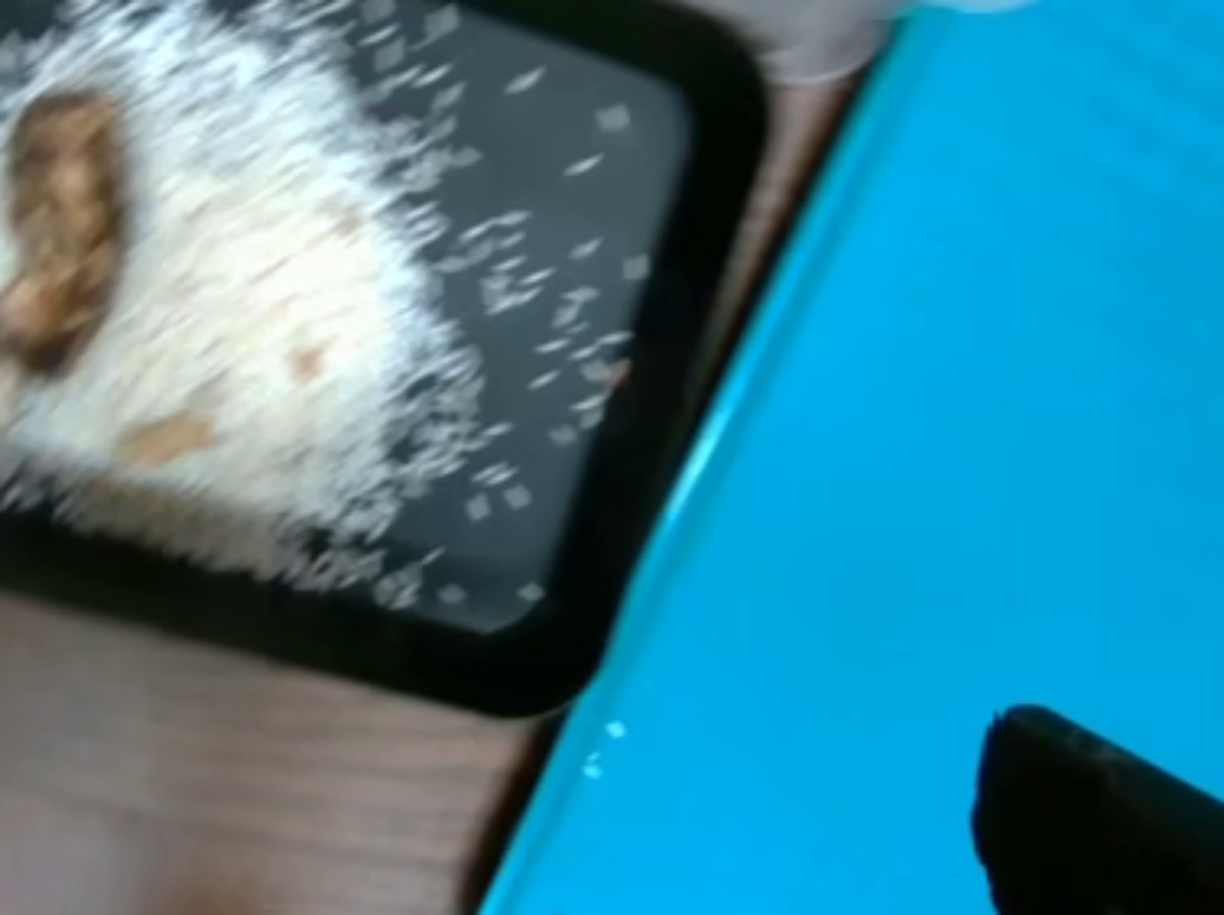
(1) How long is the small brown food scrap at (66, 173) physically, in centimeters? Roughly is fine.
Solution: 7 cm
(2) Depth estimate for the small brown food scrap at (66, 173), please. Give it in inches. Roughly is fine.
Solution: 10 in
